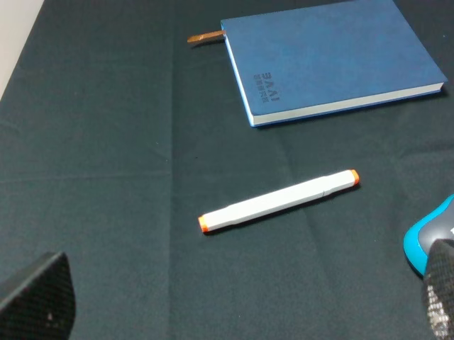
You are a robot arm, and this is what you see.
how far away is the notebook from the camera in this shot
Give it in cm. Number only.
Answer: 46.8
Does the hand's line of travel pass the pen at a distance of 5 centimetres or less? (Y/N)
Answer: N.
how much sideways and how much vertical for the gripper to target the notebook
Give it in cm. Number only. Positive means left and up.
Answer: -10.6, 0.6
